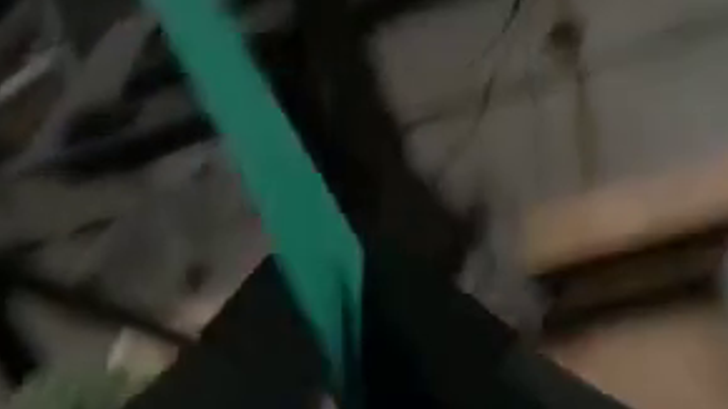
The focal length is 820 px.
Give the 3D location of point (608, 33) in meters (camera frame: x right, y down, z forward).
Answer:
(0.806, -0.576, 2.807)

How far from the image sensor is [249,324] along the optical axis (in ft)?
0.252

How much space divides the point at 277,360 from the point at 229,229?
7.826 feet

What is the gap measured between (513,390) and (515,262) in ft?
2.318

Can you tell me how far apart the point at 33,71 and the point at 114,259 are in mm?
717

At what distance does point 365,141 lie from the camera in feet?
2.032

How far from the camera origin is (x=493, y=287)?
72.1cm

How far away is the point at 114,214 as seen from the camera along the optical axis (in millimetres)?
2656

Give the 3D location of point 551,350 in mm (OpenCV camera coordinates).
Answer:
(147, 116, 696)

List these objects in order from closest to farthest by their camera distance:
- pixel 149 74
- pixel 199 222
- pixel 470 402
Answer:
pixel 470 402, pixel 149 74, pixel 199 222

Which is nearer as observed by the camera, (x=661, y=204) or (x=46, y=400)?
(x=46, y=400)

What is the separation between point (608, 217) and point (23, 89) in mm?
2246

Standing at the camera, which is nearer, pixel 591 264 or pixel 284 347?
pixel 284 347

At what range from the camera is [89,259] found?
2422 millimetres

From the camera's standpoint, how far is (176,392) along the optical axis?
0.064 metres

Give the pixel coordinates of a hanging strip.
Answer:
(189, 48)

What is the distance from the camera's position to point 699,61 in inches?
98.20

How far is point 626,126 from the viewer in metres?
2.341
